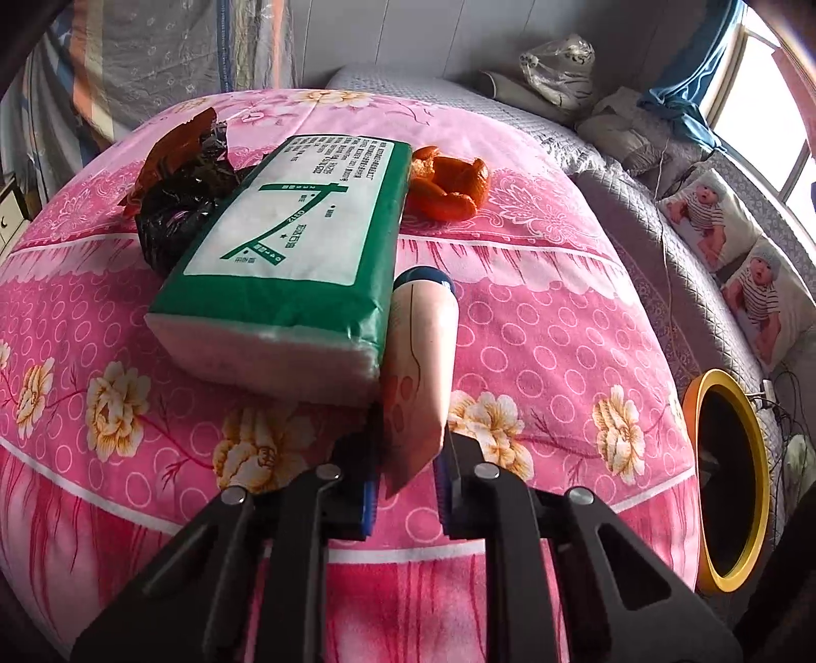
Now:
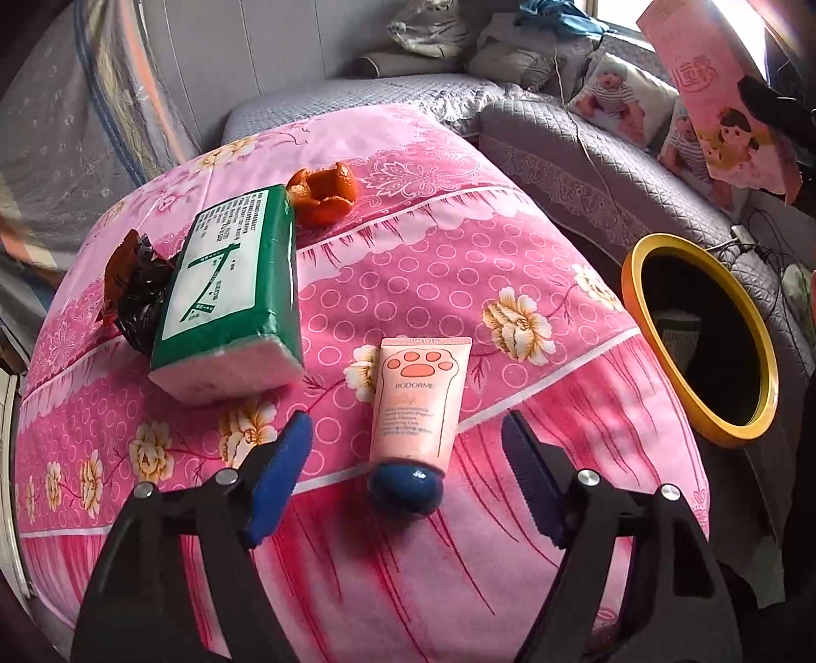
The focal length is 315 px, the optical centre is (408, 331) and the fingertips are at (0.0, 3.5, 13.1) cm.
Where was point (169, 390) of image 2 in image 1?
[167, 346]
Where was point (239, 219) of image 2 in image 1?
[352, 159]
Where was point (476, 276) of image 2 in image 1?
[594, 360]
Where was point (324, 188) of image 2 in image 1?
[453, 180]
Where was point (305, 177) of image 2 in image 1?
[434, 156]
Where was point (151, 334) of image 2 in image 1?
[173, 254]
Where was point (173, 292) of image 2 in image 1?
[226, 212]
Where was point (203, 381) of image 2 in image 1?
[224, 360]
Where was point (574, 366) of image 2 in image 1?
[651, 494]
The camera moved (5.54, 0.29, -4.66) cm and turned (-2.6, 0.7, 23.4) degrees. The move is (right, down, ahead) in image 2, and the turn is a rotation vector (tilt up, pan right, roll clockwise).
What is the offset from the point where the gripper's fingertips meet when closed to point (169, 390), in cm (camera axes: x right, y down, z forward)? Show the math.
Same point in image 1: (167, 346)
Lens distortion: significant, but it mostly cancels in the depth
Without the rotation = (167, 346) rotated by (2.6, -0.7, -23.4) degrees = (186, 427)
Disparity in y = 427 − 390 = 37 px
Pixels from centre = 427 − 331 = 96 px
Depth = (focal length × move down − pixels from centre × move ahead) / disparity = (315 × 0.29 − 96 × (-4.66)) / 37 = (91.35 − (-447.36)) / 37 = 538.71 / 37 = 14.6 cm
Right of the camera ≈ -14.3 cm
Down from the camera ≈ 3.6 cm
Offset = (right, down, depth) − fingertips = (-14.3, 3.6, 14.6) − (0.0, 3.5, 13.1) = (-14.3, 0.1, 1.5) cm
Would the fingertips close on that exact spot? no
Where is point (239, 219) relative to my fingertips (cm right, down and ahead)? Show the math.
Same point in image 1: (352, 159)
Lens distortion: too large to triangulate
Depth ≈ 18.3 cm
Right of the camera ≈ -11.5 cm
Down from the camera ≈ -7.7 cm
Offset = (right, down, depth) − fingertips = (-11.5, -7.7, 18.3) − (0.0, 3.5, 13.1) = (-11.5, -11.2, 5.2) cm
Would the fingertips close on that exact spot? no
